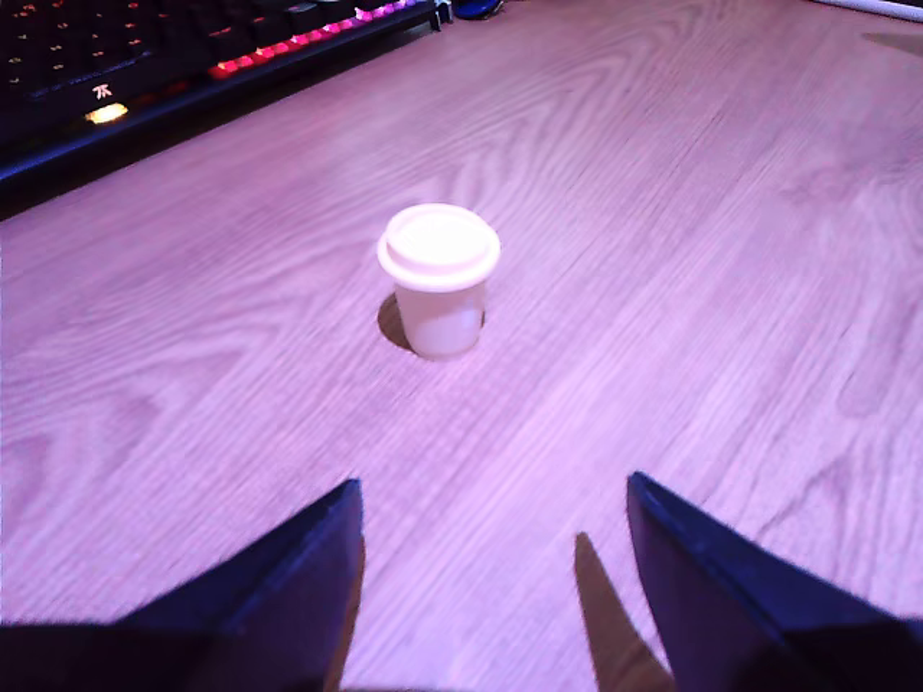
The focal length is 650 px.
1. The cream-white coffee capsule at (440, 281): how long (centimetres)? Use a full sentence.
In real life, the cream-white coffee capsule at (440, 281) is about 4.8 cm long.
